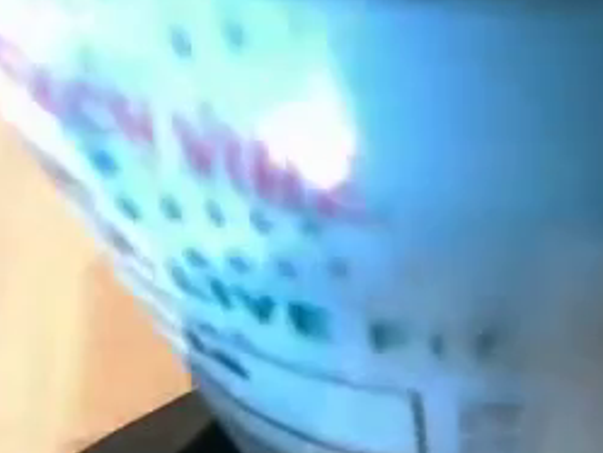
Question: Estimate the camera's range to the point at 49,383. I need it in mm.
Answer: 194 millimetres

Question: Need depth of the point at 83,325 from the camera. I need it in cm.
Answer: 20.2 centimetres

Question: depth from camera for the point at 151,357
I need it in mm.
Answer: 194 millimetres

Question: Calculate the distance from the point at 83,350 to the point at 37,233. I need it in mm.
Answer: 41 millimetres

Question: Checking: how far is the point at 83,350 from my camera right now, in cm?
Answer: 19.8 centimetres

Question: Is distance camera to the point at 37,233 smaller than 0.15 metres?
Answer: No

